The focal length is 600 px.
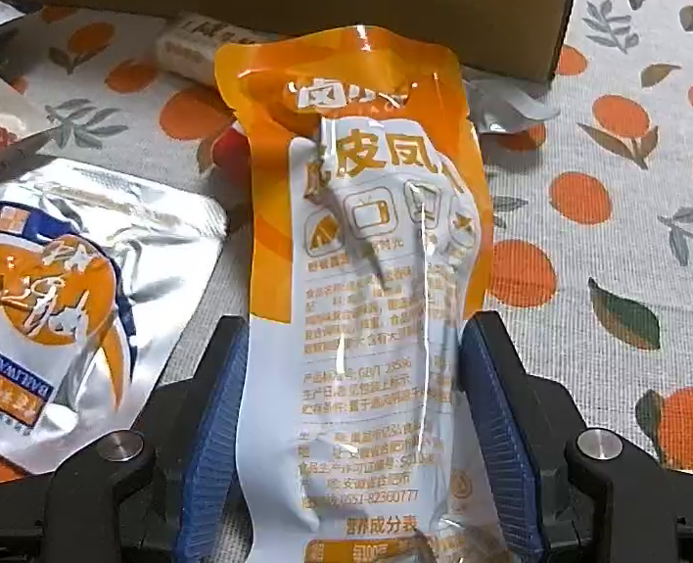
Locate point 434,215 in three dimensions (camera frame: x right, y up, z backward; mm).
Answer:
(18, 13, -121)

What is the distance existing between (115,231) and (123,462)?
8.2 centimetres

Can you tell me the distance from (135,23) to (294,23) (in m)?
0.069

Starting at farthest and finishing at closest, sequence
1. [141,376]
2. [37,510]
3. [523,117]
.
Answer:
[523,117] > [141,376] > [37,510]

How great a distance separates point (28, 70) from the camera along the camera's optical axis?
0.199 metres

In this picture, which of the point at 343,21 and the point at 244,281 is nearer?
the point at 244,281

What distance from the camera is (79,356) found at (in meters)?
0.127

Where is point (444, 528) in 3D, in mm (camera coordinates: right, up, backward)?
(16, -42, -95)

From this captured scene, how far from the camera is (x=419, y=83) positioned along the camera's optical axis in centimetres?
14.5

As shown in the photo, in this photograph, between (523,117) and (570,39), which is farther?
(570,39)

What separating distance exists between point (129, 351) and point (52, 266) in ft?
0.091

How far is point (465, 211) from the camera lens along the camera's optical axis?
0.415 feet

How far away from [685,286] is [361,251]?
88 mm

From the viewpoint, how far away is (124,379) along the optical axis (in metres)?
0.131

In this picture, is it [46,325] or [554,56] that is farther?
[554,56]

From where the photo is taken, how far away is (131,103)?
0.610ft

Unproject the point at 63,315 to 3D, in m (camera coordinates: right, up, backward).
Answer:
(-0.064, -0.010, -0.127)

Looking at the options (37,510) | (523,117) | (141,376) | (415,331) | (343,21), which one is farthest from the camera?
(343,21)

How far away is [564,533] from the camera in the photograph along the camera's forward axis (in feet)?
0.222

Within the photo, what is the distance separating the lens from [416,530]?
9.4 cm

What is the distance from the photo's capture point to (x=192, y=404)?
9.2 centimetres

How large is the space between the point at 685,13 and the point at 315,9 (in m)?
0.163

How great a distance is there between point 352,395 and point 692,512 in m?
0.061
